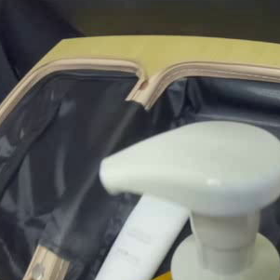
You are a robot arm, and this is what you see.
**Question:** The spot at 229,168 and the spot at 91,111: which is further from the camera?
**Answer:** the spot at 91,111

**Question:** Say which is nearer to the lens: the spot at 212,86 or the spot at 50,97.
**Answer:** the spot at 212,86

**Question:** Give the depth of the spot at 59,140 relative to the camera.
**Answer:** 39.1 cm

**Question:** What's the depth of the spot at 218,254 in this frame?
**Answer:** 8.8 cm

**Question:** If I'm looking through this camera, how far away is the spot at 249,91?
**Answer:** 32.0 cm

**Question:** what's the real distance the spot at 91,111 to the spot at 212,86
**Answer:** 16.0 cm

**Question:** How much is the distance from the spot at 229,168 to the spot at 249,91?
**Answer:** 27.5 cm

